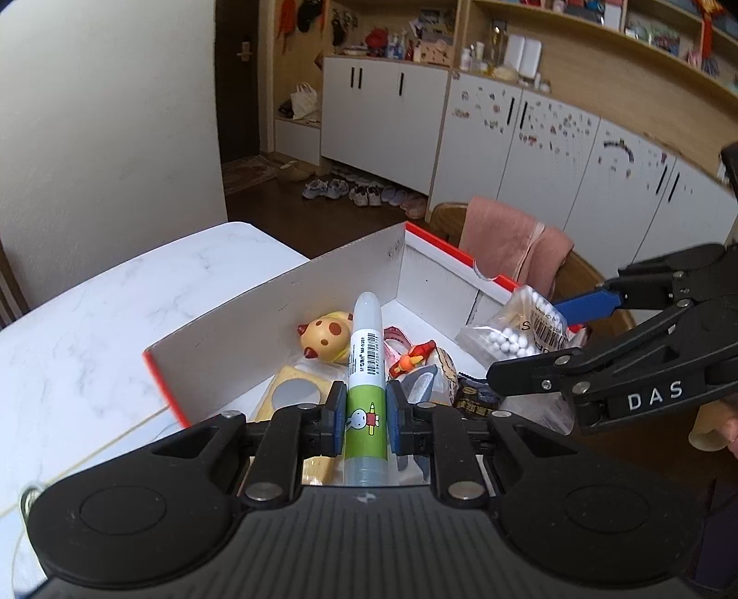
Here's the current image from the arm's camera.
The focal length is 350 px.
What's the distance from my viewpoint to the surface at (102, 392)?

approximately 28.1 cm

The surface at (427, 313) further away than the surface at (341, 192)? Answer yes or no.

no

In this picture, how far from the camera is the surface at (432, 173)?

approximately 191.5 cm

Measured from the camera, is the surface at (575, 288) farther than the surface at (124, 227)? Answer yes or no.

no

Along the viewing direction, how far away is the surface at (388, 103)?

approximately 184.6 cm

In the actual world, the surface at (102, 392) is how far from the surface at (124, 227)?

approximately 95.2 cm

Estimate how far the surface at (432, 173) lies from the surface at (388, 103) in the physical scene.

approximately 52.6 cm

Estimate the distance that separates the surface at (341, 192) and the surface at (575, 288).

approximately 201.5 cm

